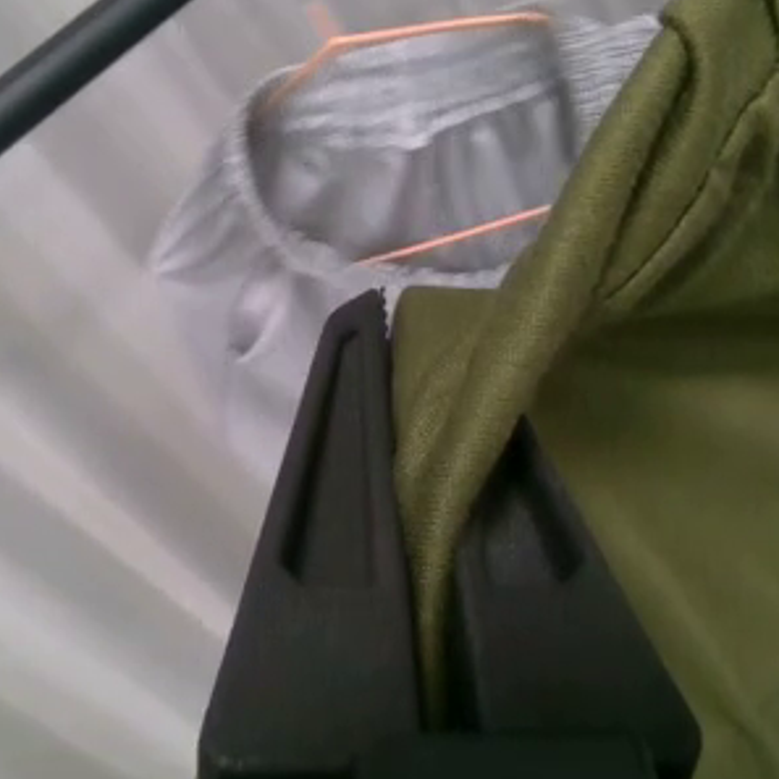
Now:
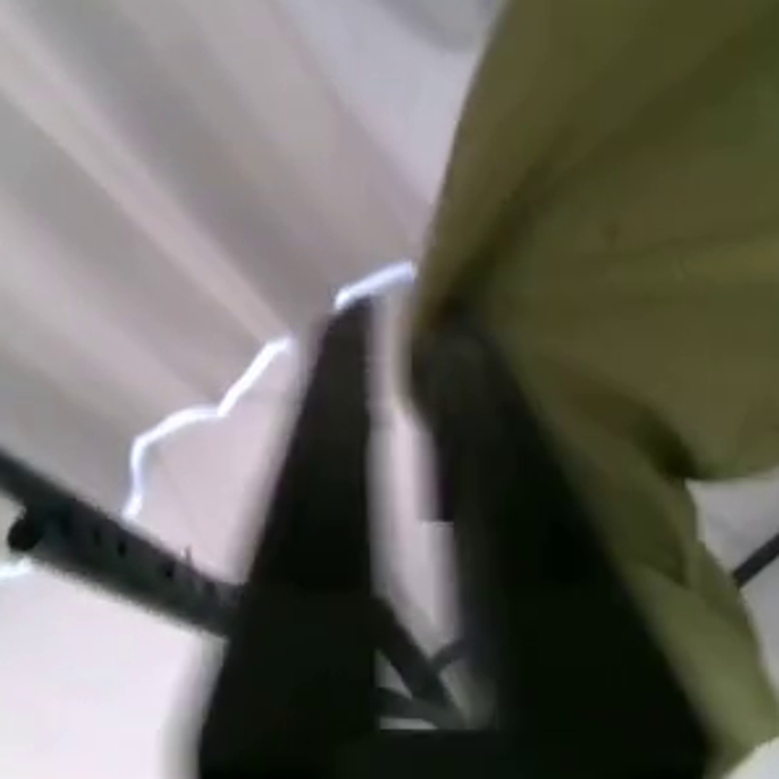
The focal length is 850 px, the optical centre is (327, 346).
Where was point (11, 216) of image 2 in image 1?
[41, 607]
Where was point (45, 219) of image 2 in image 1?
[72, 604]
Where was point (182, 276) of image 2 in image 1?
[201, 637]
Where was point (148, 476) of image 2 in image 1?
out of view
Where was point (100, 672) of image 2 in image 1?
out of view
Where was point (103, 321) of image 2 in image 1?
[130, 692]
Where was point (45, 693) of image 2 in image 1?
out of view
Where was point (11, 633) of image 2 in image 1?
out of view
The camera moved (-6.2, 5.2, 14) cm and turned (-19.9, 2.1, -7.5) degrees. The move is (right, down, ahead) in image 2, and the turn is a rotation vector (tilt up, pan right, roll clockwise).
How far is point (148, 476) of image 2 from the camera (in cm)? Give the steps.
In image 1: out of view, so can't triangulate
Depth by eye ≈ 141.4 cm
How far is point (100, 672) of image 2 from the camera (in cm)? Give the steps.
In image 1: out of view, so can't triangulate
Depth by eye ≈ 125.1 cm
